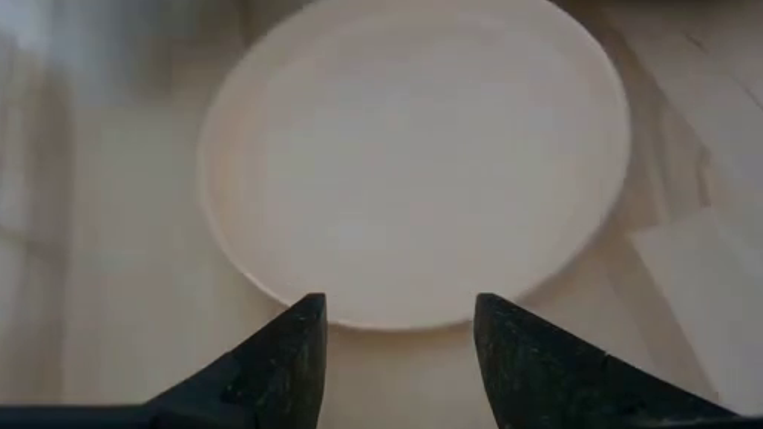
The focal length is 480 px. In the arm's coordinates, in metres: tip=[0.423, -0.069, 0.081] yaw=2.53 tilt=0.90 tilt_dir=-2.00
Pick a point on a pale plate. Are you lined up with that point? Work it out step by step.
Pale plate: at (416, 134)
Spot straight below the gripper: (442, 395)
Error right in the picture ≈ -0.002 m
Error up in the picture ≈ 0.117 m
Picture right, in the arm's axes = (cos(yaw), sin(yaw)) = (cos(2.53), sin(2.53)) = (-0.819, 0.574)
Picture up, in the arm's axes = (-sin(yaw), cos(yaw)) = (-0.574, -0.819)
Move = error right × picture right + error up × picture up = -0.002 × (-0.819, 0.574) + 0.117 × (-0.574, -0.819) = (-0.066, -0.097) m
Target = tip + move = (0.423, -0.069) + (-0.066, -0.097) = (0.357, -0.166) m
Length of the move = √((-0.066)² + (-0.097)²) = 0.117 m
Lined up (within 0.02 m)? 0.117 ≥ 0.02, so no
